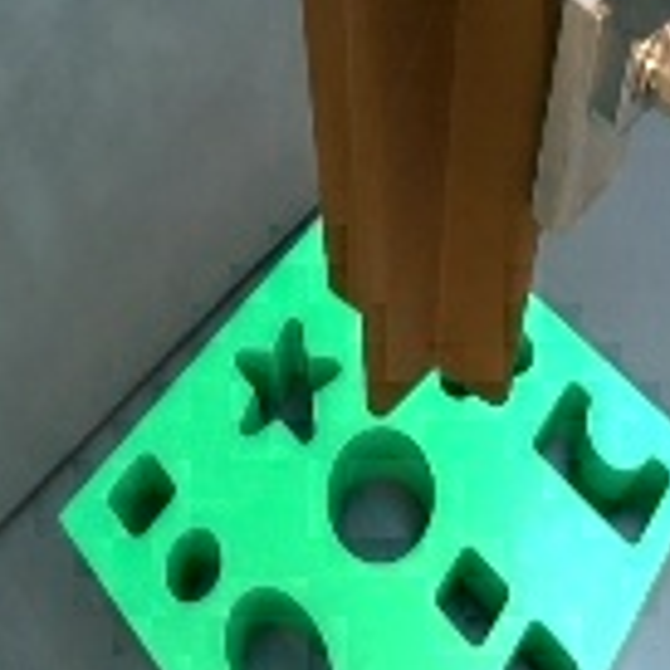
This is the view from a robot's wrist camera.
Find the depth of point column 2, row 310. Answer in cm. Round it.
Point column 2, row 310 is at a depth of 42 cm.

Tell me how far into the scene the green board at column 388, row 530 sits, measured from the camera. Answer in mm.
The green board at column 388, row 530 has a depth from the camera of 419 mm.

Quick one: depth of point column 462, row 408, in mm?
The estimated depth of point column 462, row 408 from the camera is 394 mm.

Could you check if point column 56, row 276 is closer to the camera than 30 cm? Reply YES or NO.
NO

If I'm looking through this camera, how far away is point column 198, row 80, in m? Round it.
Point column 198, row 80 has a depth from the camera of 0.46 m.

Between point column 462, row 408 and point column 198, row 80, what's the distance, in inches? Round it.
A straight line from point column 462, row 408 to point column 198, row 80 would be 8 in long.

